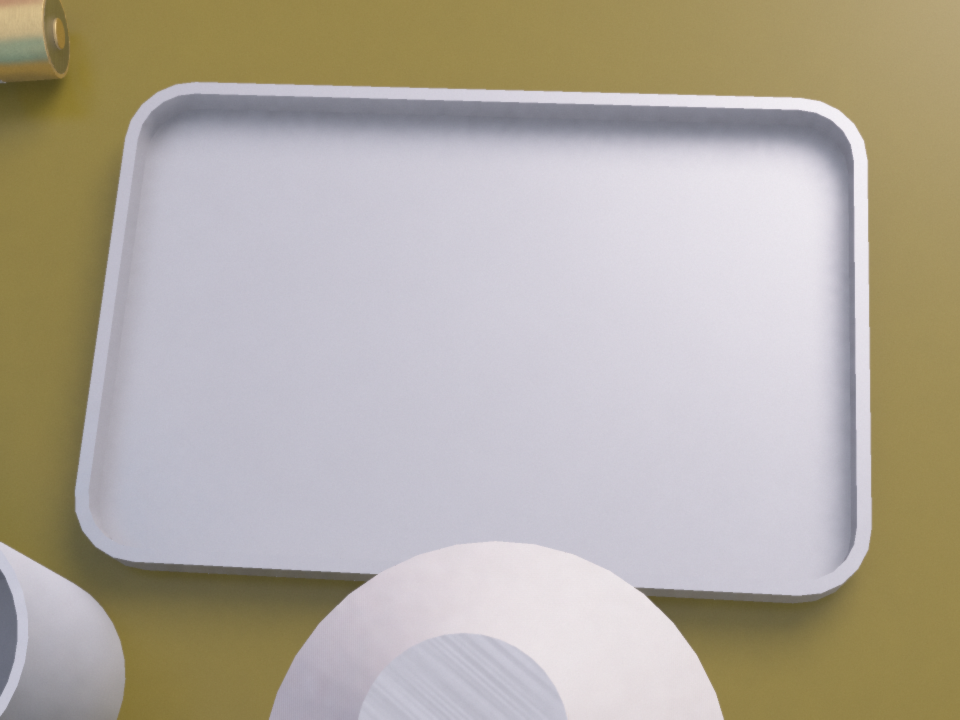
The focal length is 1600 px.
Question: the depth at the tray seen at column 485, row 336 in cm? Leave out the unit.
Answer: 56.6

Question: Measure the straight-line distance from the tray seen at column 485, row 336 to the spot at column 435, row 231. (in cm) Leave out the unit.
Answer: 4.4

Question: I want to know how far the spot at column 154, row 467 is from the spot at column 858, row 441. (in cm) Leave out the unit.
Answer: 24.1

